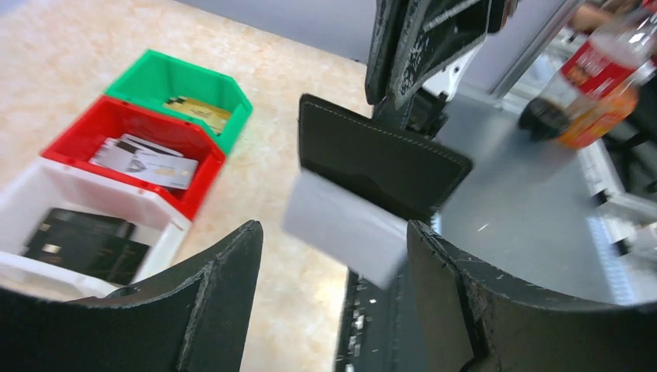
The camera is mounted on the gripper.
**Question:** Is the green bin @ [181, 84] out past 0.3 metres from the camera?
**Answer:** Yep.

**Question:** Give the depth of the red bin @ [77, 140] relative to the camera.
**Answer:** 0.428 metres.

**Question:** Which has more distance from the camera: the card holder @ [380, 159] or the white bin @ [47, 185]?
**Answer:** The white bin.

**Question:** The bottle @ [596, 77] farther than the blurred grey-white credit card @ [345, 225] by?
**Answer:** 0.423 metres.

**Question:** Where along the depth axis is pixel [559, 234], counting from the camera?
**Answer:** 0.642 metres.

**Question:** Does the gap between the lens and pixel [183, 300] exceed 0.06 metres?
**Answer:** Yep.

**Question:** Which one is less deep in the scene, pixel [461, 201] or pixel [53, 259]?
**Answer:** Pixel [53, 259].

